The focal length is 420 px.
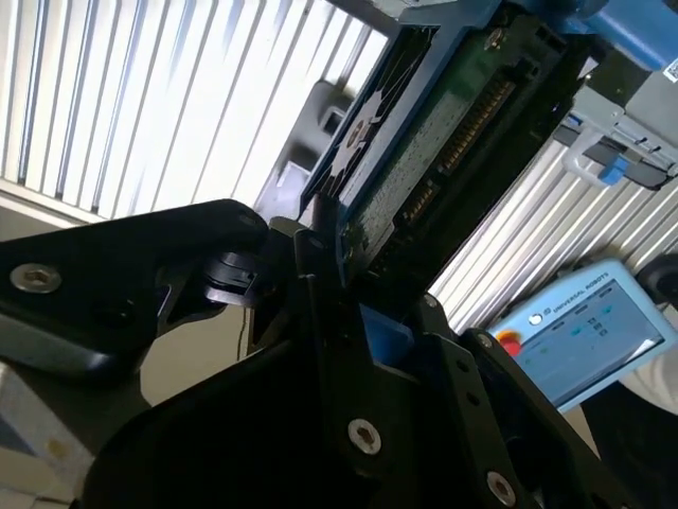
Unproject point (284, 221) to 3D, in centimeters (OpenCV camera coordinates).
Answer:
(-1.7, -1.0, 13.5)

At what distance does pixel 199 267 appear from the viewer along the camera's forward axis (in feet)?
0.343

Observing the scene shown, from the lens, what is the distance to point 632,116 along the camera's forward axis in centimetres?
29.0

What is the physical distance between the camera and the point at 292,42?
409 millimetres

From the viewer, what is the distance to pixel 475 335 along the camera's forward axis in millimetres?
122

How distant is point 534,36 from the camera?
9.8 cm

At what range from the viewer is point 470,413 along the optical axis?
84mm

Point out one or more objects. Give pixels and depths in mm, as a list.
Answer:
- teach pendant (593, 330): 569 mm
- disk (424, 147): 119 mm

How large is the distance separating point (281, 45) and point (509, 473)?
0.423 metres

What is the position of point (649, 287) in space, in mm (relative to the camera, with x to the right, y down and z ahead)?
(431, 49, 572)

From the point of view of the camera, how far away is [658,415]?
88.3 centimetres

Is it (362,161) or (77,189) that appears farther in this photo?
(77,189)

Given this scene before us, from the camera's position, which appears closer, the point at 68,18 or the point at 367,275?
the point at 367,275

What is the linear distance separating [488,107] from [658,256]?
0.599 meters

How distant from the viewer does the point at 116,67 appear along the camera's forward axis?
0.418 metres

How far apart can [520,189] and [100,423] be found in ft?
1.650

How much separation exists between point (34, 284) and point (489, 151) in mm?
102
